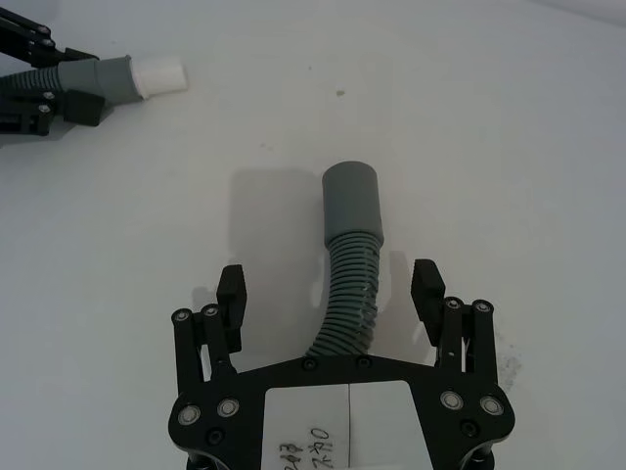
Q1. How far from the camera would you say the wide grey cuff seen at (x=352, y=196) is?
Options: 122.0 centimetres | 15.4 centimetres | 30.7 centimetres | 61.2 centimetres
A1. 15.4 centimetres

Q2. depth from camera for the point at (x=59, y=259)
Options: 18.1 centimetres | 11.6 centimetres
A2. 18.1 centimetres

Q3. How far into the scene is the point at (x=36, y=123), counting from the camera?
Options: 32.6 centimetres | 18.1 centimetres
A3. 18.1 centimetres

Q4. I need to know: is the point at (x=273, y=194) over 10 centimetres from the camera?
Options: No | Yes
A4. Yes

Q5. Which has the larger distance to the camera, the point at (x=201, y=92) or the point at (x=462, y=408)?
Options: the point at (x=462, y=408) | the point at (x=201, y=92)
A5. the point at (x=201, y=92)

